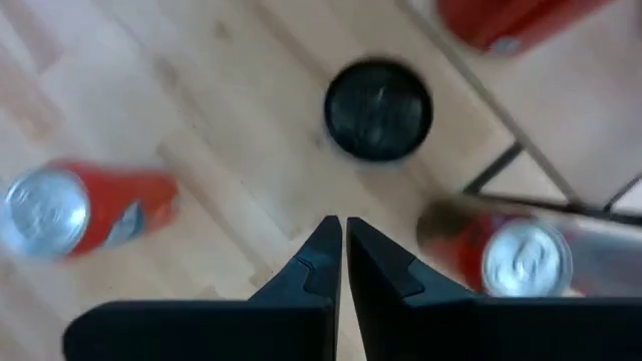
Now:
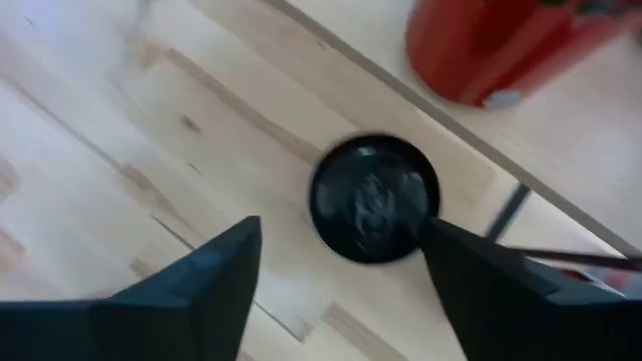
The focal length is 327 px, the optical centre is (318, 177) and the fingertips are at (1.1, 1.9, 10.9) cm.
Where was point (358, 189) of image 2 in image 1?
[367, 101]
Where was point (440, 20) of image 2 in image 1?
out of view
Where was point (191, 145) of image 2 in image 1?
[220, 50]
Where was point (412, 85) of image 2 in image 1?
[430, 19]
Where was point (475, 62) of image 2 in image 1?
[488, 7]
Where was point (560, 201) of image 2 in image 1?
[537, 153]
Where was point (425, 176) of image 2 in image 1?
[424, 105]
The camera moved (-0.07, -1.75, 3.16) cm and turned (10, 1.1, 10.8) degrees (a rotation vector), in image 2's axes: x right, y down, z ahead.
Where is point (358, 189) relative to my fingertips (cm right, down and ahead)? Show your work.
In image 1: (367, 101)
Lens distortion: small
Without the rotation = (367, 101) rotated by (-10, -1.1, -10.8) degrees = (350, 152)
Disparity in y = 152 - 189 = -37 px
Pixels from centre = 152 - 177 = -25 px
Depth = (focal length * move down - pixels from centre * move ahead) / disparity = (327 * (-1.75) - (-25) * 3.16) / (-37) = (-572.25 - (-79)) / (-37) = -493.25 / (-37) = 13.3 cm
Right of the camera = (x - centre x) * depth / focal length = (358 - 318) * 13.3 / 327 = 1.6 cm
Down from the camera = (y - centre y) * depth / focal length = (189 - 177) * 13.3 / 327 = 0.5 cm
From the fingertips = (right, down, depth) - fingertips = (1.6, 0.5, 13.3) - (1.1, 1.9, 10.9) = (0.5, -1.4, 2.4) cm
Would closing now pinch that exact spot? no
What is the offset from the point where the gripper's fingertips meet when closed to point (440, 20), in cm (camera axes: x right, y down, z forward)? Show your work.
In image 1: out of view, so can't triangulate
Estimated depth: about 11.2 cm
Right of the camera = (x - centre x) * depth / focal length = (440 - 318) * 11.2 / 327 = 4.2 cm
Down from the camera = (y - centre y) * depth / focal length = (20 - 177) * 11.2 / 327 = -5.4 cm
From the fingertips = (right, down, depth) - fingertips = (4.2, -5.4, 11.2) - (1.1, 1.9, 10.9) = (3.1, -7.3, 0.3) cm
Would closing now pinch that exact spot? no
